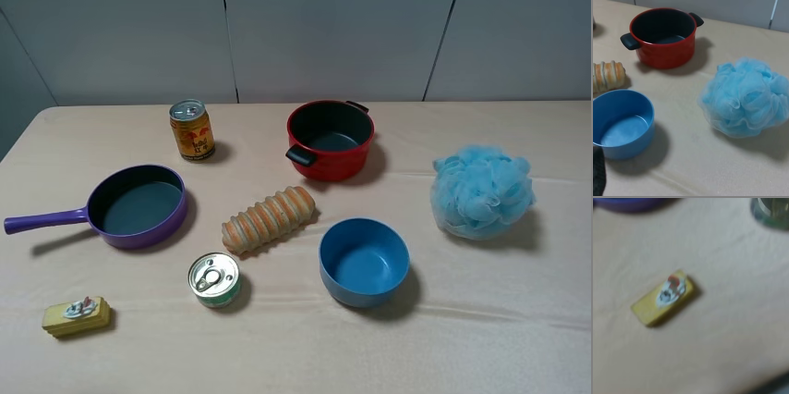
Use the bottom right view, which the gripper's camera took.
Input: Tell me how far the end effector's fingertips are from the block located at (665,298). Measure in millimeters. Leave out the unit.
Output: 200
